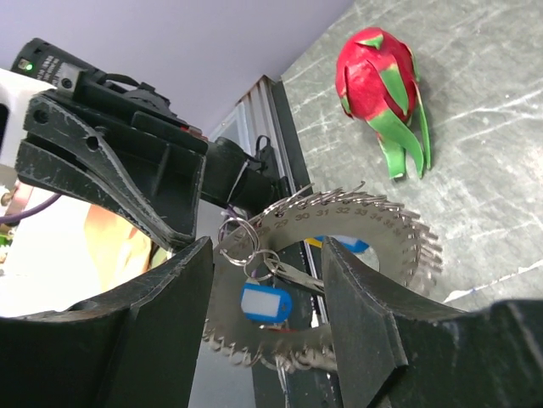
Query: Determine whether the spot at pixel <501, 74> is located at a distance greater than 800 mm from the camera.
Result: No.
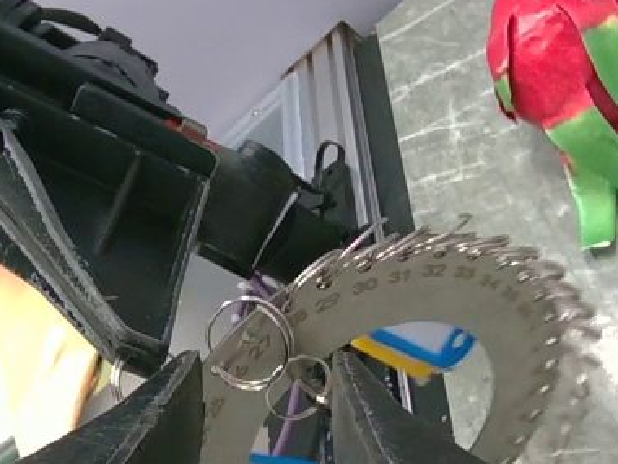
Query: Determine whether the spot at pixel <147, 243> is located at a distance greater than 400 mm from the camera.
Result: No.
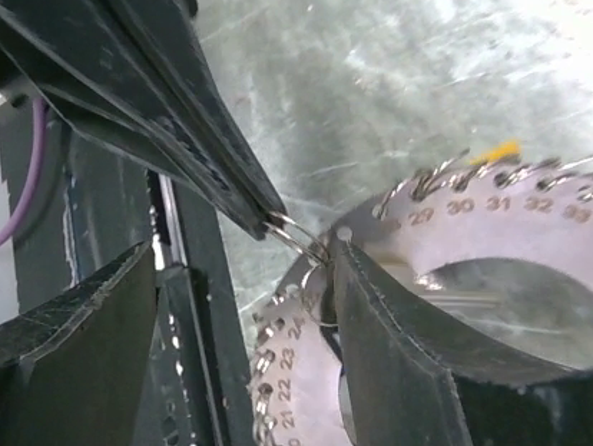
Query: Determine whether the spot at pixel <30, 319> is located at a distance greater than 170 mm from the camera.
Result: No.
